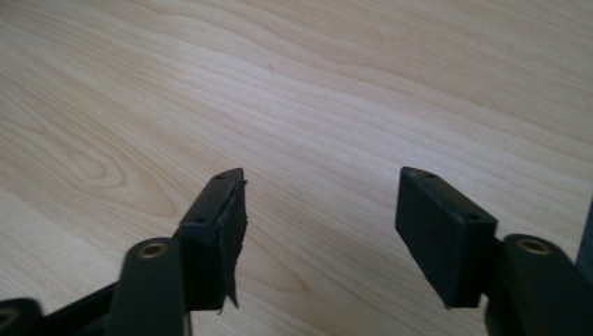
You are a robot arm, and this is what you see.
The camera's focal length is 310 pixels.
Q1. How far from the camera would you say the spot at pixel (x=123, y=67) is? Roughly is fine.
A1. 20 cm

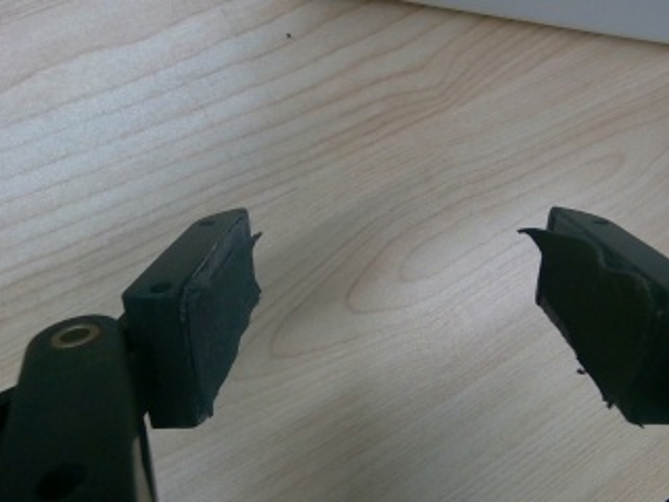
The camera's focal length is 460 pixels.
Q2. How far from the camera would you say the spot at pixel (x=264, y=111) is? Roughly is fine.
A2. 16 cm

